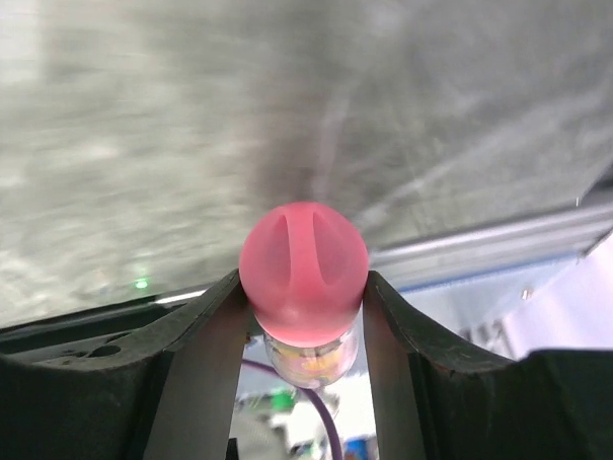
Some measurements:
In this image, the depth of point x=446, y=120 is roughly 0.13 meters.
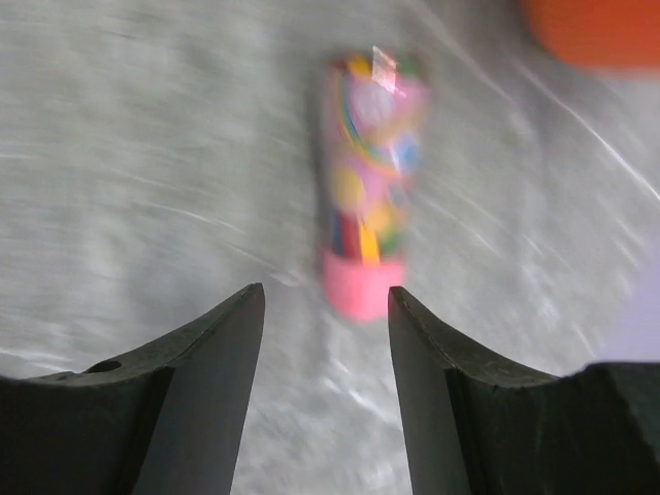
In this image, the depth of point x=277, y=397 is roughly 0.25 meters.
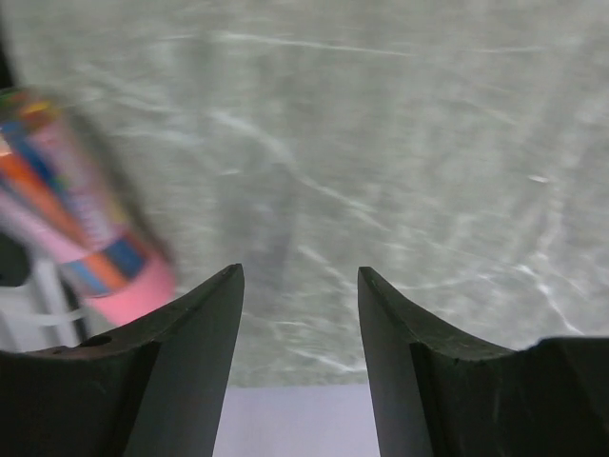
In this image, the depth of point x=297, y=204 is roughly 0.22 meters.
